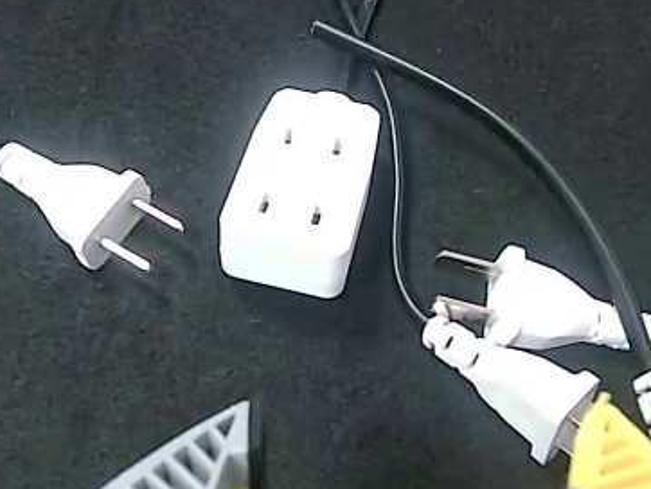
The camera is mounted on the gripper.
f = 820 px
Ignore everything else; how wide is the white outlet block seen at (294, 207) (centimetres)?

Around 2.9 centimetres across.

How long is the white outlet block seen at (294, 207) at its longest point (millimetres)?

I'd guess 51 millimetres.

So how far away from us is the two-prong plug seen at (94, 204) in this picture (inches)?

7.5 inches.

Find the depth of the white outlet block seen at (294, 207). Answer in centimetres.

Depth: 18.1 centimetres.

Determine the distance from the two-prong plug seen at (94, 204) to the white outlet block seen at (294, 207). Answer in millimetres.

About 48 millimetres.

